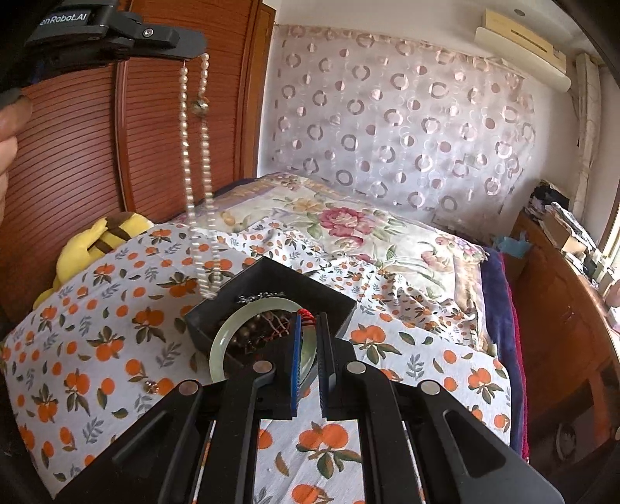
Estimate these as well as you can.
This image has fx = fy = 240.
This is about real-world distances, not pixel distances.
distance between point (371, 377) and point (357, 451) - 16.4 cm
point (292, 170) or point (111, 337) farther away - point (292, 170)
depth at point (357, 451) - 16.4 cm
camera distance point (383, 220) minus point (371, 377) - 109.6 cm
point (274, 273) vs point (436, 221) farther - point (436, 221)
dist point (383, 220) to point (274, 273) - 100.6 cm
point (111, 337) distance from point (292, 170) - 218.3 cm
